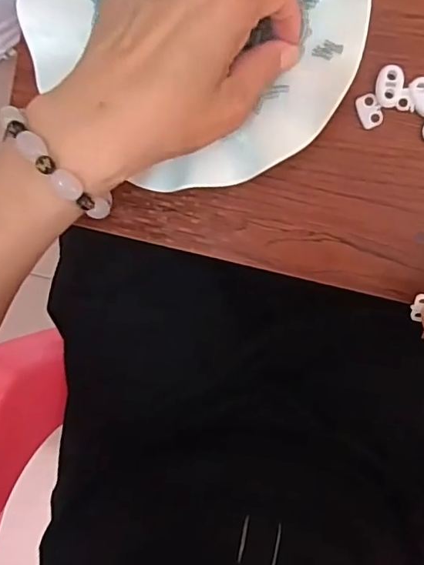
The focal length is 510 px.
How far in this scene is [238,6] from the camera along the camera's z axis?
0.765 ft

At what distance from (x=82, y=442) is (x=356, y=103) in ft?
1.188

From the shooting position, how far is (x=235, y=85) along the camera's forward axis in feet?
0.857

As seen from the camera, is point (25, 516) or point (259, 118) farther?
point (25, 516)

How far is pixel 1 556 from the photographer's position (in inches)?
20.67

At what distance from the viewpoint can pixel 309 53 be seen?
0.292m

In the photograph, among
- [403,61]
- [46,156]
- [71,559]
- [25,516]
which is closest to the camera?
[46,156]

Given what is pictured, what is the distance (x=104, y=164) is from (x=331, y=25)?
150 mm

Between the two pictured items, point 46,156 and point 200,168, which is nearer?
point 46,156

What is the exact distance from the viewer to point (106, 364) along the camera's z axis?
470 millimetres

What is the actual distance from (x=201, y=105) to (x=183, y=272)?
0.246m

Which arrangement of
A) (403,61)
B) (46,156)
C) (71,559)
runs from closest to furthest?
(46,156) < (403,61) < (71,559)

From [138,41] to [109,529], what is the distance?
0.393 metres

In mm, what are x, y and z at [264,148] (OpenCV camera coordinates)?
(31, -74, 289)

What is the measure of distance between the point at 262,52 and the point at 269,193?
76 millimetres

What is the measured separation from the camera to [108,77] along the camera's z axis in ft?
0.779

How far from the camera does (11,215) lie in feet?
0.801

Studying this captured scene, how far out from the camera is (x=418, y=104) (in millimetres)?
288

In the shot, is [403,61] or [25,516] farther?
[25,516]

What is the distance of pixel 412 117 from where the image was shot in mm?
291

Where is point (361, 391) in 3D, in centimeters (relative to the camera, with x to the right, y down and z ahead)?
(13.1, 9.5, 41.8)

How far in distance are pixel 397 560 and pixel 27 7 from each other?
452mm

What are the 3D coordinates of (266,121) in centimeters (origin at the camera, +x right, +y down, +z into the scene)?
(3.3, -9.0, 29.4)
